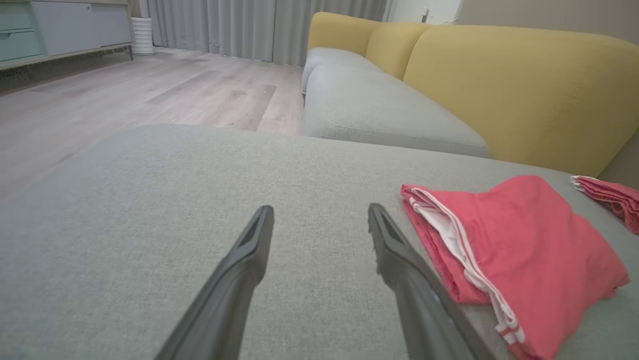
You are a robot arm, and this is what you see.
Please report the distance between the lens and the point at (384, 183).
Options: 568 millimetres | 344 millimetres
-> 344 millimetres
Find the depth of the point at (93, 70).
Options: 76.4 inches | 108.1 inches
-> 76.4 inches
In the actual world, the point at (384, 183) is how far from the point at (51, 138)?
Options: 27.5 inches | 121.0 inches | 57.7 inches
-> 57.7 inches
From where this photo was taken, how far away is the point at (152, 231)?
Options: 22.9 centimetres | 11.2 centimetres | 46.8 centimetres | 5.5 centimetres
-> 22.9 centimetres
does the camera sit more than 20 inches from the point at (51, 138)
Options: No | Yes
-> Yes
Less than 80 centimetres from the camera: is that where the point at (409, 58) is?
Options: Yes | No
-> No
